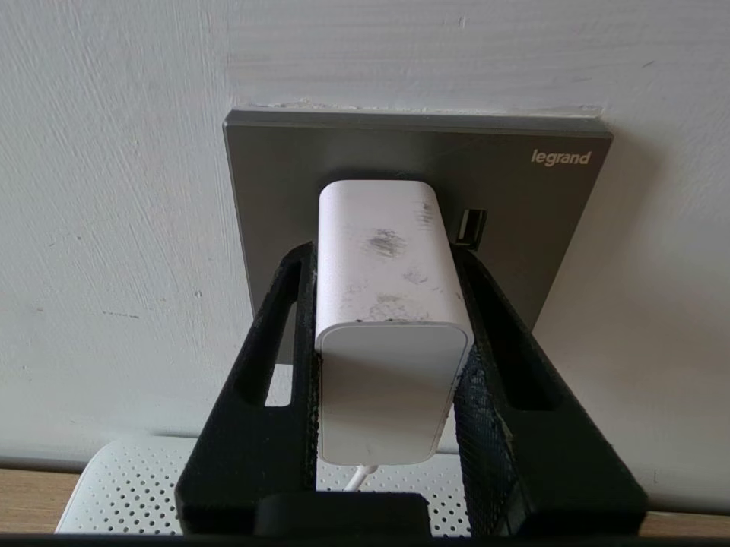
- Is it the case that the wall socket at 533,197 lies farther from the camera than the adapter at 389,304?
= Yes.
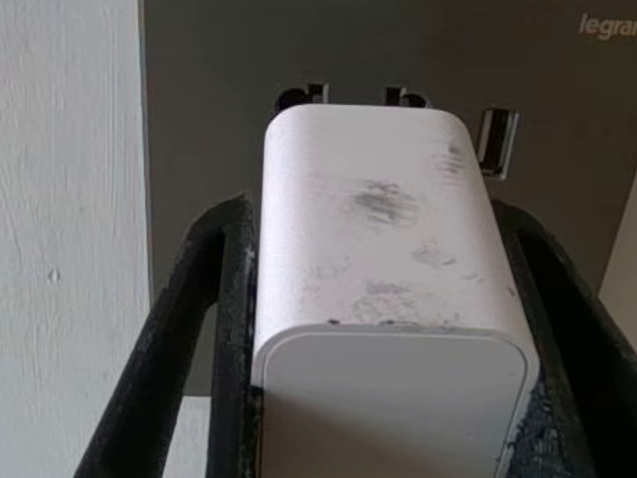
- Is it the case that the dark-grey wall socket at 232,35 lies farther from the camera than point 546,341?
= Yes.
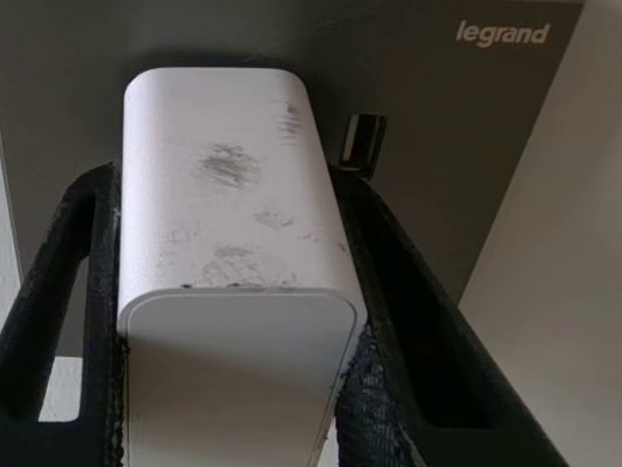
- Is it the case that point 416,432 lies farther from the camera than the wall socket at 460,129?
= No.
